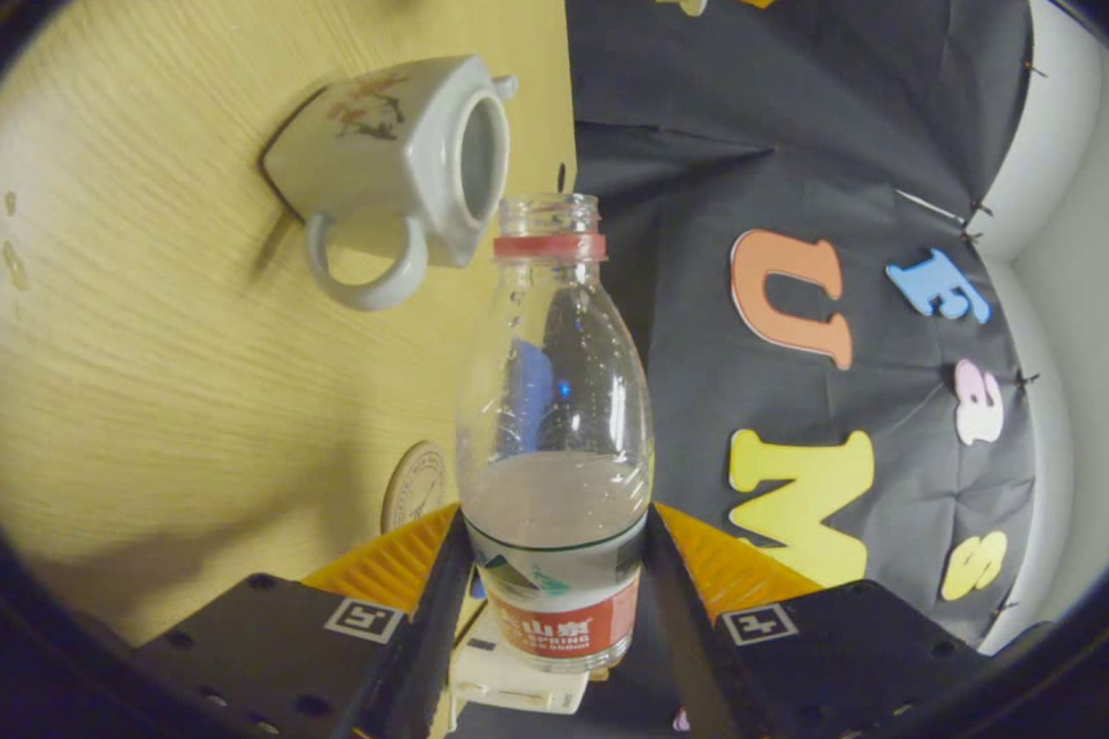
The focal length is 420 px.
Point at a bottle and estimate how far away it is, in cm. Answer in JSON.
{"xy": [553, 403], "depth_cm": 10.6}
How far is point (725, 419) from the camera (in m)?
0.66
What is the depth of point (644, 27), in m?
0.66
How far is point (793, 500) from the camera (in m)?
0.59
